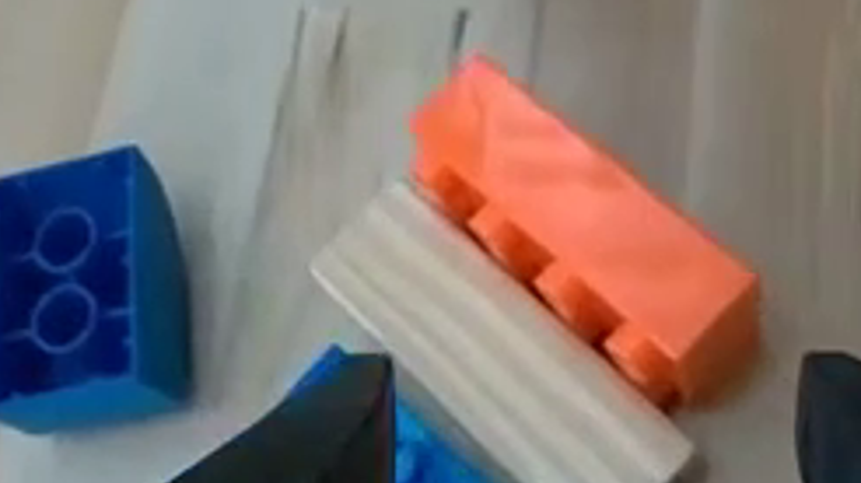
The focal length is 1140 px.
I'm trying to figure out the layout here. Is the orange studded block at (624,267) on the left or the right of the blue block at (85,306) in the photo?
right
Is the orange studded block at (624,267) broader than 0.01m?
Yep
